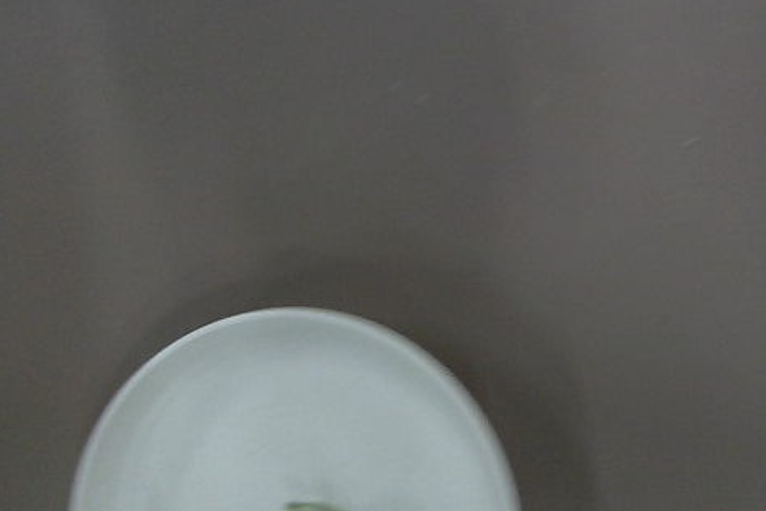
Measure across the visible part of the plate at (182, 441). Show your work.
True size ≈ 18.0 cm
Opposite edges: (85, 447), (500, 447)
Apparent size = 500 - 85 = 415 px
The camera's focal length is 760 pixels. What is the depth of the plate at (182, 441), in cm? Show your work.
Depth = focal length · true size / apparent size = 760 · 18.0 / 415 = 33.0 cm
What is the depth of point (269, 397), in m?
0.344
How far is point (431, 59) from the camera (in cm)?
33.9
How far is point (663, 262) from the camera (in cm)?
32.6
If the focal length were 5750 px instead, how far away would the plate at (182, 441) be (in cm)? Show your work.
Depth = focal length · true size / apparent size = 5750 · 18.0 / 415 = 249.4 cm
